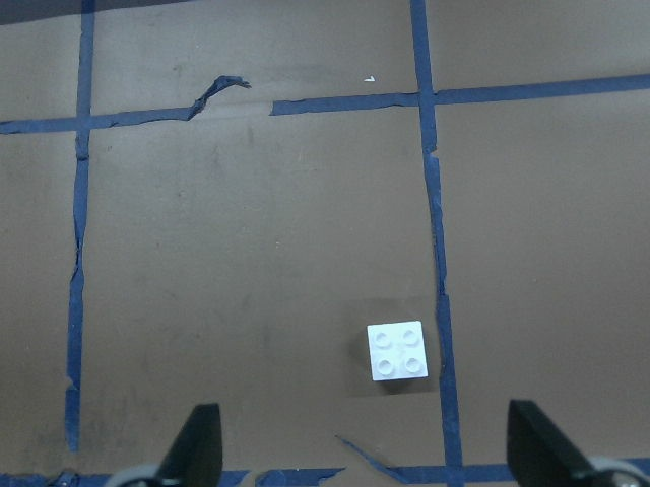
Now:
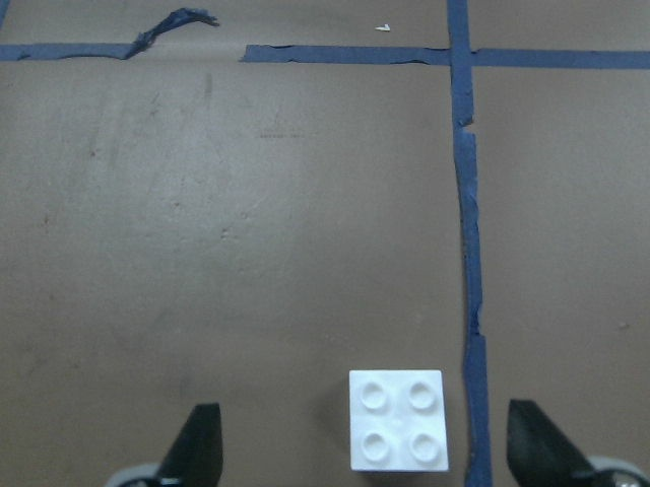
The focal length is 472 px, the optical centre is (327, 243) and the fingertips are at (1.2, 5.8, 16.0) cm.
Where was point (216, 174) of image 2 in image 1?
[266, 201]
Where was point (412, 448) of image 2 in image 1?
[406, 366]
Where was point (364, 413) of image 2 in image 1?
[377, 349]
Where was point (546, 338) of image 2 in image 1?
[487, 293]
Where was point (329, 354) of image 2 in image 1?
[353, 315]
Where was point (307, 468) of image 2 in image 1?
[346, 381]
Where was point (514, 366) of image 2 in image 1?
[467, 313]
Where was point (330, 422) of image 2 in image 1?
[357, 354]
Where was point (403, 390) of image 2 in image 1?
[399, 334]
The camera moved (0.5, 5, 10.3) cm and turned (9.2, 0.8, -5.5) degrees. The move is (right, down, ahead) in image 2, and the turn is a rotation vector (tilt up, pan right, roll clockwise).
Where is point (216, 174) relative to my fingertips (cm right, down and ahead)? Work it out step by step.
In image 1: (266, 201)
Lens distortion: small
With the camera's turn undone = (266, 201) rotated by (-9.2, -0.8, 5.5) degrees = (260, 271)
Shift in y = 271 - 174 = 97 px
Pixels from centre = 271 - 243 = 28 px
Depth = (focal length * move down - pixels from centre * move ahead) / shift = (472 * 5 - 28 * 10.3) / 97 = (2360 - 288.4) / 97 = 2071.6 / 97 = 21.4 cm
Right of the camera = (x - centre x) * depth / focal length = (216 - 327) * 21.4 / 472 = -5.0 cm
Down from the camera = (y - centre y) * depth / focal length = (174 - 243) * 21.4 / 472 = -3.1 cm
From the fingertips = (right, down, depth) - fingertips = (-5.0, -3.1, 21.4) - (1.2, 5.8, 16.0) = (-6.2, -8.9, 5.4) cm
Is that point where the fingertips would close? no
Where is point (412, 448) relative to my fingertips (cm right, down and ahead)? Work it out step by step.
In image 1: (406, 366)
Lens distortion: small
With the camera's turn undone = (406, 366) rotated by (-9.2, -0.8, 5.5) degrees = (387, 458)
Shift in x = 387 - 412 = -25 px
Pixels from centre = 387 - 327 = 60 px
Depth = (focal length * move right - pixels from centre * move ahead) / shift = (472 * 0.5 - 60 * 10.3) / (-25) = (236 - 618) / (-25) = -382 / (-25) = 15.3 cm
Right of the camera = (x - centre x) * depth / focal length = (412 - 327) * 15.3 / 472 = 2.8 cm
Down from the camera = (y - centre y) * depth / focal length = (448 - 243) * 15.3 / 472 = 6.6 cm
From the fingertips = (right, down, depth) - fingertips = (2.8, 6.6, 15.3) - (1.2, 5.8, 16.0) = (1.6, 0.8, -0.7) cm
Is that point where the fingertips would close? yes
